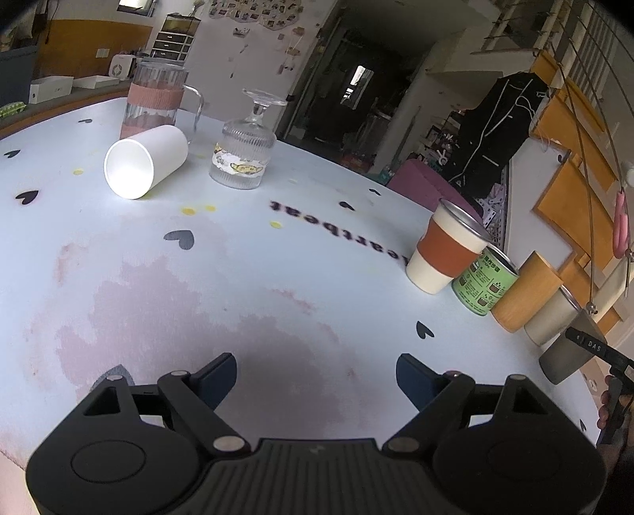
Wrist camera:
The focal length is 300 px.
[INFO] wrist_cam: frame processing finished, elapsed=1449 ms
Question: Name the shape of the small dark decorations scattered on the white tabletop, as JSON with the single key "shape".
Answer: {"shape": "heart"}

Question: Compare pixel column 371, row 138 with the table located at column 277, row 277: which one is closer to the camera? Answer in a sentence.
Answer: The table located at column 277, row 277 is nearer.

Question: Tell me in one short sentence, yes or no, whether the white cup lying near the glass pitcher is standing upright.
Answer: No, it is lying on its side.

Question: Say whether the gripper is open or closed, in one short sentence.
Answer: The gripper is open.

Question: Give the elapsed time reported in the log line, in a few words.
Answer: 1449 ms

